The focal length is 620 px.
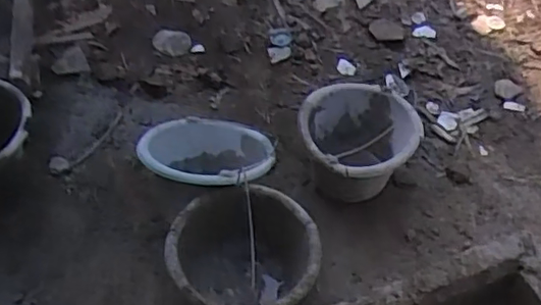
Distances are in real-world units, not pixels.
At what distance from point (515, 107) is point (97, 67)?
40.78 inches

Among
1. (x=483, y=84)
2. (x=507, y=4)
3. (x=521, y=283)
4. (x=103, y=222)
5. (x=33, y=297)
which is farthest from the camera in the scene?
(x=507, y=4)

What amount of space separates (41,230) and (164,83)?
489 millimetres

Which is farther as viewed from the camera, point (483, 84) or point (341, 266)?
point (483, 84)

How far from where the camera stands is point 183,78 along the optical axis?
1.563 meters

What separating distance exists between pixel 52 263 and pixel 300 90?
70.3cm

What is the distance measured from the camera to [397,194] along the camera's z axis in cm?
132.1

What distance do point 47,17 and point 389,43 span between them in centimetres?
93.9

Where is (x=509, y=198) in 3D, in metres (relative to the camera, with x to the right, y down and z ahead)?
(0.500, 0.096, 1.304)

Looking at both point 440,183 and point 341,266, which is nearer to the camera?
point 341,266

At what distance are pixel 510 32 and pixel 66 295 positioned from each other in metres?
1.272

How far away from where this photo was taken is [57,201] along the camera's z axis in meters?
1.286

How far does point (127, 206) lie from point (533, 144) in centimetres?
91.0

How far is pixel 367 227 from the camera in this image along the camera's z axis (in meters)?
1.263

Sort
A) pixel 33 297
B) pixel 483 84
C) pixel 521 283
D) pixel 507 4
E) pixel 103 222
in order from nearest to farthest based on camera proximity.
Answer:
1. pixel 521 283
2. pixel 33 297
3. pixel 103 222
4. pixel 483 84
5. pixel 507 4

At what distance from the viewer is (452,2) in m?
1.728

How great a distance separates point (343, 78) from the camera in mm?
1570

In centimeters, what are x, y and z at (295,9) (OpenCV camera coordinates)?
(7.1, -39.5, 172.7)

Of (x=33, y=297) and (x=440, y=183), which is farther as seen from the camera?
(x=440, y=183)

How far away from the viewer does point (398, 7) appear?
1722 mm

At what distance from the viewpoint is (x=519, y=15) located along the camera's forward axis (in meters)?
1.697

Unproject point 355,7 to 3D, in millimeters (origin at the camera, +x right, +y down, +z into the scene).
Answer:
(234, -400, 1727)

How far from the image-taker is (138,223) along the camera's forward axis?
1.289m
